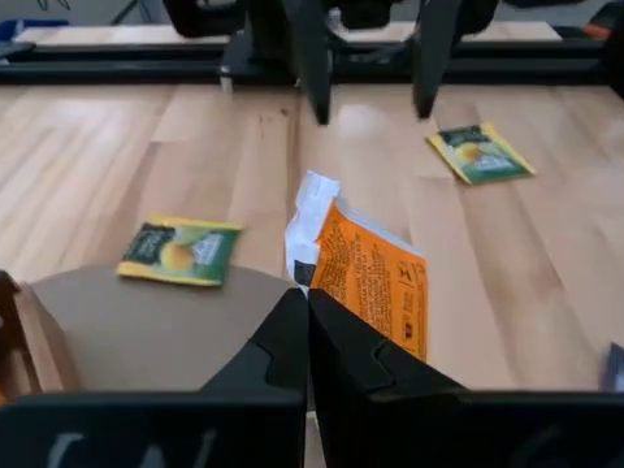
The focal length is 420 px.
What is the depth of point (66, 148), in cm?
40.8
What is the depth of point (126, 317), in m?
0.27
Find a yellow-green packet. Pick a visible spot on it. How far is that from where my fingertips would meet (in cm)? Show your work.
Where the fingertips would meet: at (307, 311), depth ≈ 11.0 cm
Yellow-green packet: at (180, 251), depth ≈ 29.9 cm
Forward = object depth − fingertip depth = 29.9 − 11.0 = 18.9 cm
Right of the fingertips ≈ -7.3 cm
Down from the fingertips ≈ -0.9 cm
Straight-line distance = √(forward² + right² + down²) = √(18.9² + (-7.3)² + (-0.9)²) = 20.3 cm
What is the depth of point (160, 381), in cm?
23.7
